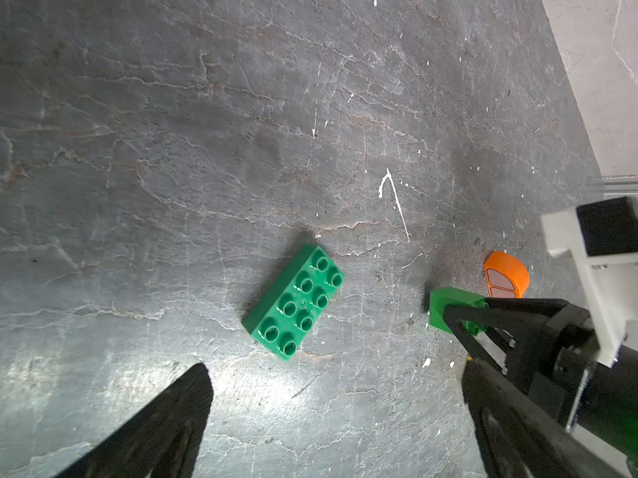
How far back from the lens is the small green brick at pixel (442, 302) in cm? 24.6 centimetres
For this image, determine the depth of the spot at (98, 106). Use cm. 12.8 centimetres
Out of the spot at (329, 83) and the spot at (138, 39), which one is the farther away? the spot at (329, 83)
I want to know how far the spot at (479, 134) is from the camera. Use cm. 29.8 centimetres
Need the closer of the spot at (150, 108) and the spot at (237, 277) to the camera. the spot at (150, 108)
How far off is the spot at (329, 83) from the small green brick at pixel (442, 302) in cm? 20.2 centimetres
